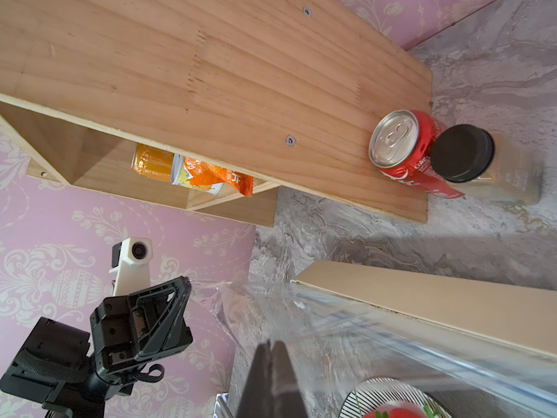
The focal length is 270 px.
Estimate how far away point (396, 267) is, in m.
0.365
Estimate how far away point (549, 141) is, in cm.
25.2
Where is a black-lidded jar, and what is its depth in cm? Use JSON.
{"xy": [468, 159], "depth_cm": 21.2}
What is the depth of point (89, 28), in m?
0.180
